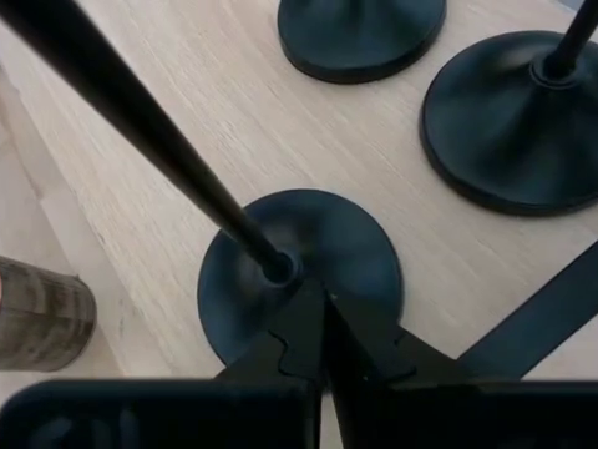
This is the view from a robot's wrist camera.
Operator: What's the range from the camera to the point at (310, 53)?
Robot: Looks like 15.9 centimeters.
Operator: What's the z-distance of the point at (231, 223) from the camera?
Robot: Its depth is about 8.0 centimeters.
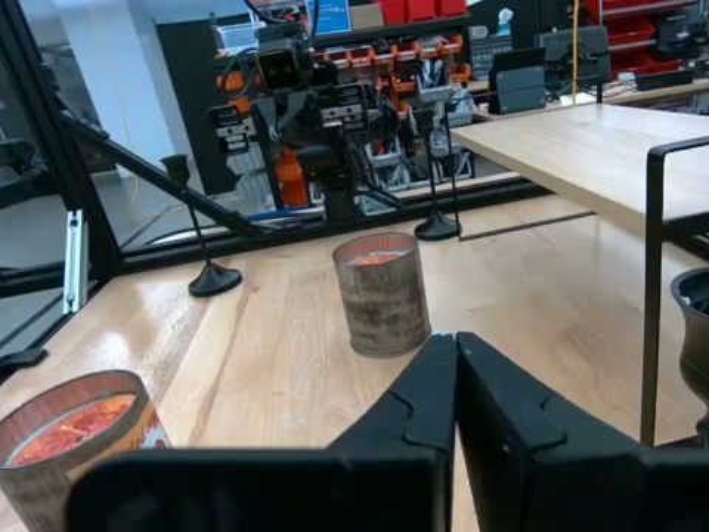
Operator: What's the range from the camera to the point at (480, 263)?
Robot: Looks like 55.7 centimeters.
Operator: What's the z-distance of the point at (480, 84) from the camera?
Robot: Its depth is about 240.4 centimeters.
